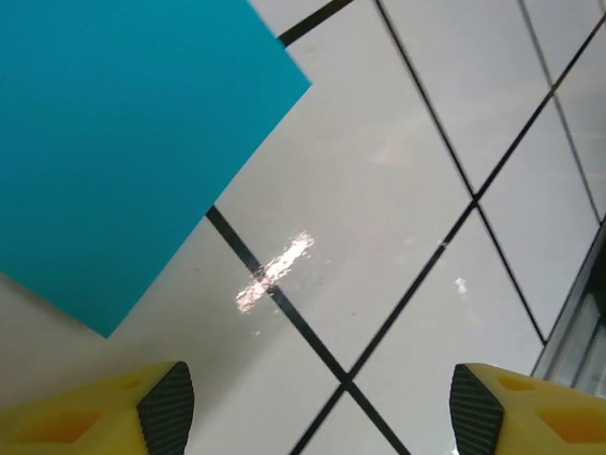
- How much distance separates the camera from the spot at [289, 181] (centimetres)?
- About 13 cm.
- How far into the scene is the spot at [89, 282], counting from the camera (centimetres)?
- About 10 cm.
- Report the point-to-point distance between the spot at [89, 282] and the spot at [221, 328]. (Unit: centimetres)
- About 4 cm.
